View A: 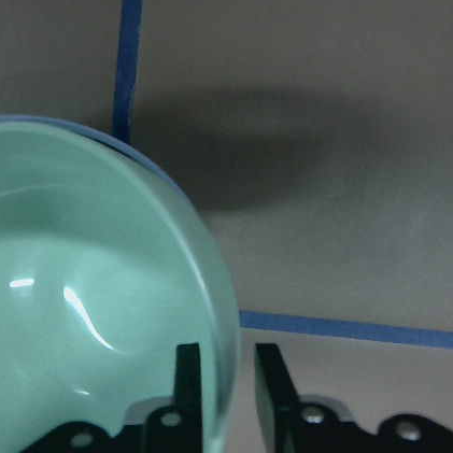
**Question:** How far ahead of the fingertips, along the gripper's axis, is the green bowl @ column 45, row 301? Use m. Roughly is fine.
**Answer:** Close to 0.08 meters.

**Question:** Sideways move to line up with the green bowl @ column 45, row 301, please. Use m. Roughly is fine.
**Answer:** 0.08 meters to the left, roughly.

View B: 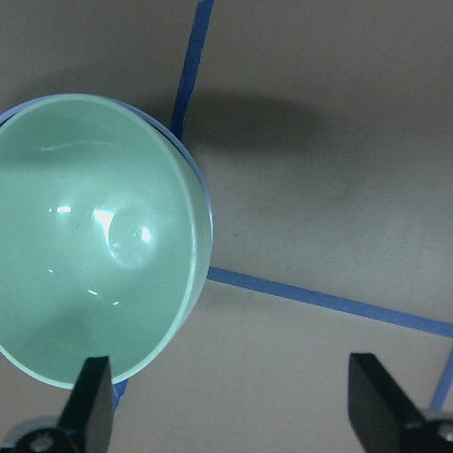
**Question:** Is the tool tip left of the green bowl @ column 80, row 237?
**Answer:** no

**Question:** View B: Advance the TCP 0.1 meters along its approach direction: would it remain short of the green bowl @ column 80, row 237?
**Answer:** yes

